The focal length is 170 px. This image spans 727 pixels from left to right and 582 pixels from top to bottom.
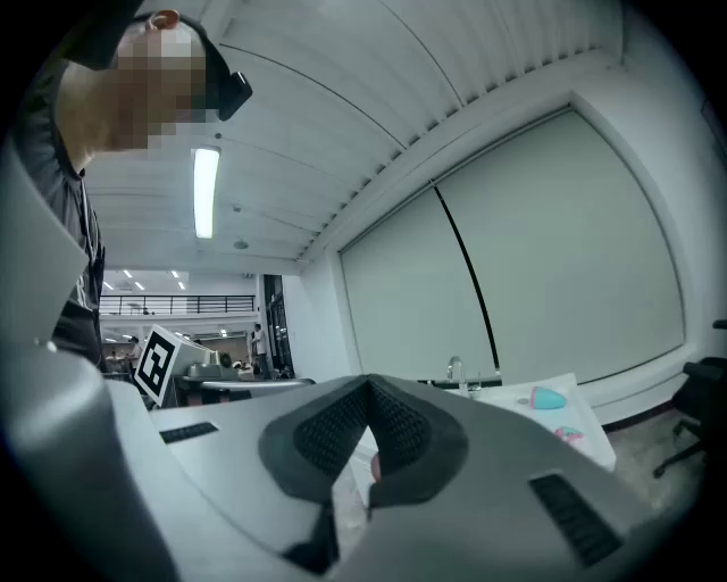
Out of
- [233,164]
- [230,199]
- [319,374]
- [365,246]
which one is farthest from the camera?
[319,374]

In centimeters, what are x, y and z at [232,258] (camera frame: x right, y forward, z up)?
(-247.5, 260.7, 56.5)

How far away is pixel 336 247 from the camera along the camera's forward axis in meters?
2.757

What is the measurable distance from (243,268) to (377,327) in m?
2.660

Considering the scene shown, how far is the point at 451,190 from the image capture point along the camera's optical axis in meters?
1.526

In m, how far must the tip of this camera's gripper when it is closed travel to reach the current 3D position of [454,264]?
1.683

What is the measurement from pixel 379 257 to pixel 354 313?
3.039 ft

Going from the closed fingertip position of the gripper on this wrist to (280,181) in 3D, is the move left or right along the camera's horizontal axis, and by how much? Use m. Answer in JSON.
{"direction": "left", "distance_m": 0.963}

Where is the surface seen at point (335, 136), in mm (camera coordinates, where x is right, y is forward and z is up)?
(-299, 1253, 1412)

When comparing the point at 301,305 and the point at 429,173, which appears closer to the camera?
the point at 429,173

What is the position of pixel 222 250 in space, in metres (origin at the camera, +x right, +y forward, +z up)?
(-2.524, 2.384, 0.673)

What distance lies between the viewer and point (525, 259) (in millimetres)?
1085

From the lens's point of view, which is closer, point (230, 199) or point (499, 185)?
point (499, 185)

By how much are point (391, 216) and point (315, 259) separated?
1.675 metres

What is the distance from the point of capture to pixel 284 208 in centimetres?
200.2

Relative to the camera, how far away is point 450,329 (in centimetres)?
155.1

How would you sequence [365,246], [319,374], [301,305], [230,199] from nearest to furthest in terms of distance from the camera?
[230,199] < [365,246] < [319,374] < [301,305]

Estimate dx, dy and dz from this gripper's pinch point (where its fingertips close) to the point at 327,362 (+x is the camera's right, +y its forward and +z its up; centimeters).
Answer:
(-67.1, 259.8, -116.9)

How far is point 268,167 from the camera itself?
1.364 metres

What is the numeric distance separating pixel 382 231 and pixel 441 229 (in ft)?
2.702

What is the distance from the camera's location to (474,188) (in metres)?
1.358

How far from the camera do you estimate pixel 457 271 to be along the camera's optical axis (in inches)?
59.76

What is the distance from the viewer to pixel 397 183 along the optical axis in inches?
65.55

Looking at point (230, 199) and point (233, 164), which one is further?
point (230, 199)

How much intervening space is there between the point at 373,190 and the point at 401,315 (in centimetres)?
154.6

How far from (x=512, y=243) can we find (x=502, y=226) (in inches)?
6.94

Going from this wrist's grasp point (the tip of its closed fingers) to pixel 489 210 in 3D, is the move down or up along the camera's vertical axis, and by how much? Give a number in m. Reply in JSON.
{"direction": "up", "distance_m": 0.770}
